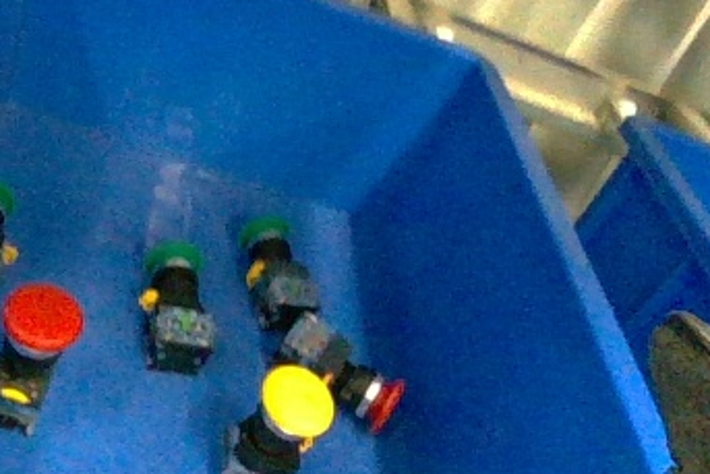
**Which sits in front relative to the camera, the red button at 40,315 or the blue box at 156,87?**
The red button

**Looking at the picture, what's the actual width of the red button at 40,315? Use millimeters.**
40mm

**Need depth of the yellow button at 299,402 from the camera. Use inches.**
16.9in

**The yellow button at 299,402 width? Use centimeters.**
4.1cm

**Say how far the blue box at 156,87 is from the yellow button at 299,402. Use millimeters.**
288mm

